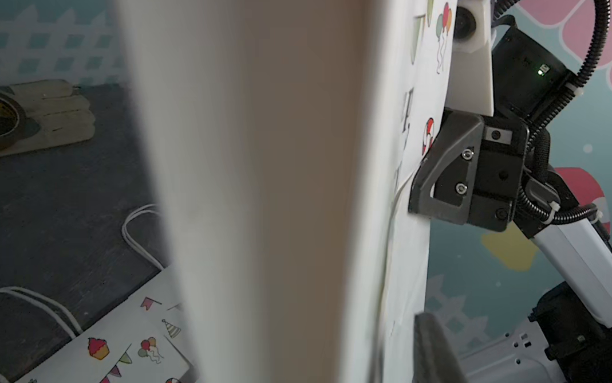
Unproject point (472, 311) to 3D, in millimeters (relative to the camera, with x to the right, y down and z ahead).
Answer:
(351, 232, 806)

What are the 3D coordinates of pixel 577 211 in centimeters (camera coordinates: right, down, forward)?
(27.1, 2.0, 35.3)

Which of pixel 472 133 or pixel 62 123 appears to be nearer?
pixel 472 133

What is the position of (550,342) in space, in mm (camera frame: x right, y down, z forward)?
(303, 173, 466)

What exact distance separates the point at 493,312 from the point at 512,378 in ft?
1.069

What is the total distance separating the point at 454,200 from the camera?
20.7cm

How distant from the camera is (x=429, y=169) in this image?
180mm

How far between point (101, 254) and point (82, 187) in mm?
119

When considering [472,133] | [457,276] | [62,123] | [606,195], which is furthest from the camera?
[457,276]

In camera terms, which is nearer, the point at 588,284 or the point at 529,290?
the point at 588,284

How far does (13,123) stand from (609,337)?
33.69 inches

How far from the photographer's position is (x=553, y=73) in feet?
0.892

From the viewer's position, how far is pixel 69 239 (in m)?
0.607

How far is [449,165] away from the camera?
20.2 cm

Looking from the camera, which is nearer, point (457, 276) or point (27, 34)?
point (27, 34)

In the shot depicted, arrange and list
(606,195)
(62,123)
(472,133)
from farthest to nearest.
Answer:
(62,123), (606,195), (472,133)

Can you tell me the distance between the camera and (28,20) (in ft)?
2.110

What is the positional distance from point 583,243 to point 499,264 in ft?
1.349

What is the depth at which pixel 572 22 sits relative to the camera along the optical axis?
1.821ft

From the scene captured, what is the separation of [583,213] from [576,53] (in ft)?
1.221

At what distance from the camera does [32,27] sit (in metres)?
0.658

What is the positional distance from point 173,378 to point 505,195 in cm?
21.0

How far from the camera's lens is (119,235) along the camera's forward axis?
653 mm
